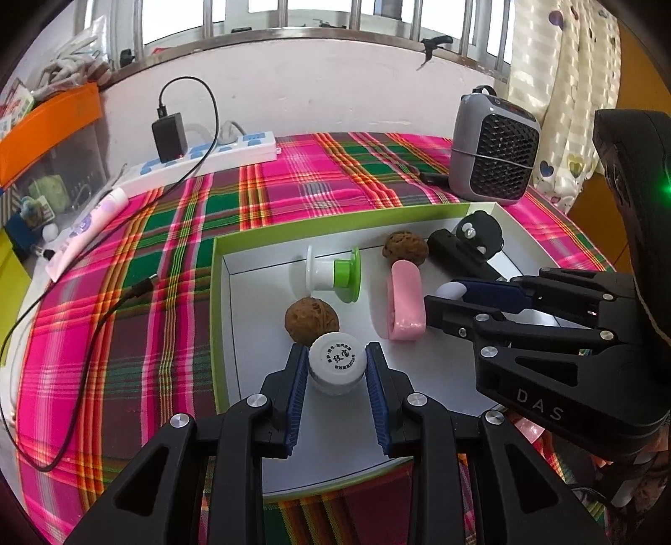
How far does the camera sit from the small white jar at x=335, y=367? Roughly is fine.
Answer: Approximately 11 centimeters.
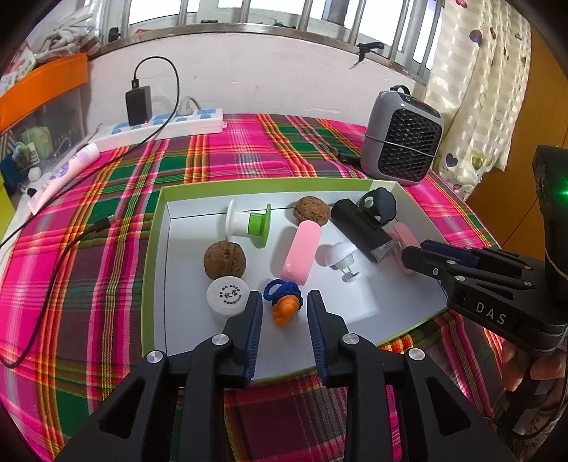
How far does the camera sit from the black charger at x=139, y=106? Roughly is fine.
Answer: Approximately 25 centimeters.
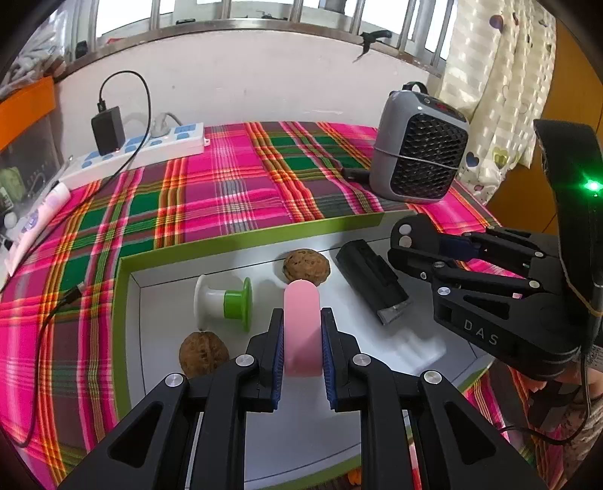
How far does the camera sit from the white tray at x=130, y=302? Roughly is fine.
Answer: Approximately 12 centimeters.
